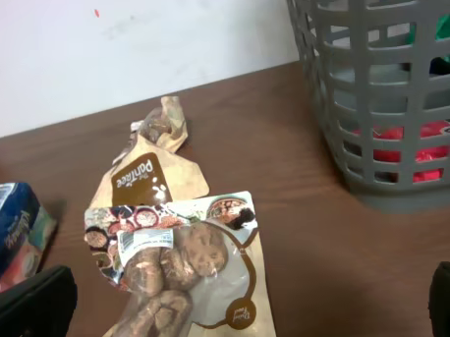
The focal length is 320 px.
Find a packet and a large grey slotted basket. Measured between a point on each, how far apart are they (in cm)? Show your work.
Packet: at (183, 259), depth ≈ 25.8 cm
Large grey slotted basket: at (371, 93), depth ≈ 19.7 cm
Gap across the image ≈ 17.3 cm
Depth gap = 25.8 − 19.7 = 6.1 cm
Straight-line distance = √(gap across the image² + depth gap²) = √(17.3² + 6.1²) = 18.3 cm
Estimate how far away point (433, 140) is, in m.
0.218
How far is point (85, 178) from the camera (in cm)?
46.6
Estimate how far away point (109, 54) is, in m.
0.584
